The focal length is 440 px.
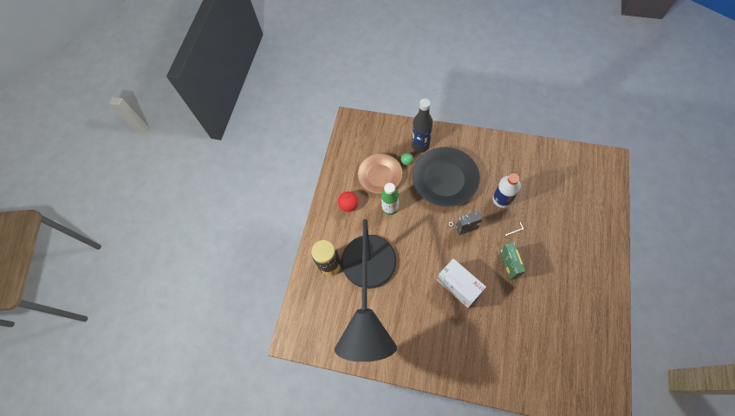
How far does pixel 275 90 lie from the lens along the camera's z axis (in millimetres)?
2698

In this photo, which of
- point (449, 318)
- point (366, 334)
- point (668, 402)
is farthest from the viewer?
point (668, 402)

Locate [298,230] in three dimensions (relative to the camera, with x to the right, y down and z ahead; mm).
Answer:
(-365, 122, 2326)

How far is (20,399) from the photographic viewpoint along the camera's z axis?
207.5cm

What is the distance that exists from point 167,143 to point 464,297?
210.2cm

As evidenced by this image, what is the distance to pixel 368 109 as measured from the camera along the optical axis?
8.538ft

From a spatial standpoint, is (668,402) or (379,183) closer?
(379,183)

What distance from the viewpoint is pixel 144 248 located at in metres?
2.340

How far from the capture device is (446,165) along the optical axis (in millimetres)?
1429

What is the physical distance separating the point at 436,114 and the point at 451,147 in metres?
1.189

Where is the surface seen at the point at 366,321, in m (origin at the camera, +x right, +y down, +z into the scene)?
(-0.003, 0.261, 1.006)

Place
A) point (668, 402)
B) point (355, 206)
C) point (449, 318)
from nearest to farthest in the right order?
point (449, 318) < point (355, 206) < point (668, 402)

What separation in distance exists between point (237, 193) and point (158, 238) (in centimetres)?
48.0

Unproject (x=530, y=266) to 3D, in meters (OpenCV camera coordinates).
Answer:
(0.477, 0.172, 1.288)

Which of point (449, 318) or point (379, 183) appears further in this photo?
point (379, 183)

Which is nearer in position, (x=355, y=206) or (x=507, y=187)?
(x=507, y=187)

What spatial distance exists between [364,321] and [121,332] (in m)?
1.715

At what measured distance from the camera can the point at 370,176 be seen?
143.0 cm

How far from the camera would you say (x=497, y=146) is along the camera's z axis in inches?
57.13

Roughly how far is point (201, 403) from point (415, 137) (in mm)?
1583

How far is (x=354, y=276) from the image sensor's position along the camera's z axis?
1.289 metres

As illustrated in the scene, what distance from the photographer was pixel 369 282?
4.197 ft

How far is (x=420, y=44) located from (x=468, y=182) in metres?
1.673
